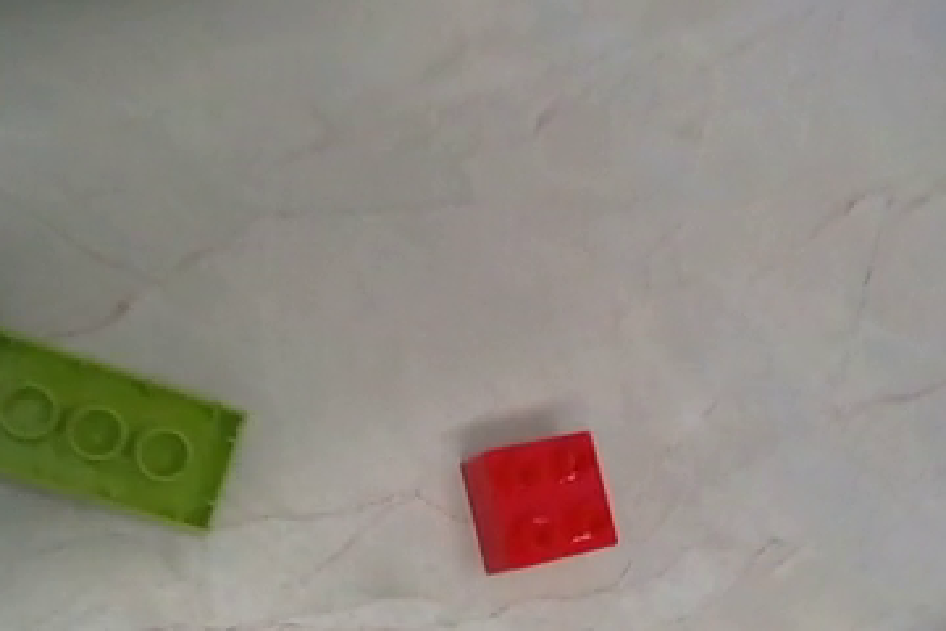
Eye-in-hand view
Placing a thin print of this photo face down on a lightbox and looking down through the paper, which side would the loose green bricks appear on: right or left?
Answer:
right
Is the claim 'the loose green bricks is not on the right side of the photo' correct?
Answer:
yes
